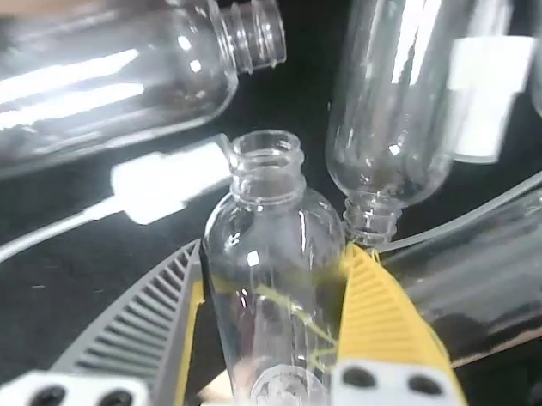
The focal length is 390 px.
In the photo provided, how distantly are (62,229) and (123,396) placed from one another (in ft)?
0.375

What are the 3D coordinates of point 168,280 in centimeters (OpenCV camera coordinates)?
(-2.9, 2.2, 11.1)

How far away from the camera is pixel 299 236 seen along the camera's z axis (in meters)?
0.108

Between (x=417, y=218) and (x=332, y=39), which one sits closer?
(x=332, y=39)

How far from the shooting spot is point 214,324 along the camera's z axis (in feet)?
0.608

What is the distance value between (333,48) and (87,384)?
0.431 ft

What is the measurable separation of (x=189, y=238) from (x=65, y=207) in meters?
0.053

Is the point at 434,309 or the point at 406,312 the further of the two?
the point at 434,309

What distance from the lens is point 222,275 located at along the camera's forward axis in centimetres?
11.3

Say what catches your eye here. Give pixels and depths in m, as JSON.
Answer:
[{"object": "topless bottle", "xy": [265, 212], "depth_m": 0.109}]

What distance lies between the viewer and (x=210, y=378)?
0.196m

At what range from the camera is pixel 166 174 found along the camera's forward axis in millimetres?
149

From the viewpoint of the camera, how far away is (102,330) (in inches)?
3.52

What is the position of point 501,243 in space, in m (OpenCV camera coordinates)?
(0.101, 0.018, 0.175)

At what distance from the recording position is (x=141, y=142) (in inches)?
6.06

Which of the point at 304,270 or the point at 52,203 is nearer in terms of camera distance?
the point at 304,270

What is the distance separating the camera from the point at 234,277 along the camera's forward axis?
0.110 meters

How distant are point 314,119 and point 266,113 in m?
0.019
